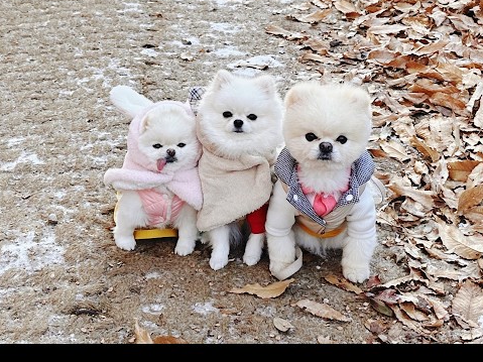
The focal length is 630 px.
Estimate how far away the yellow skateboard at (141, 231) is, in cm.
303.1
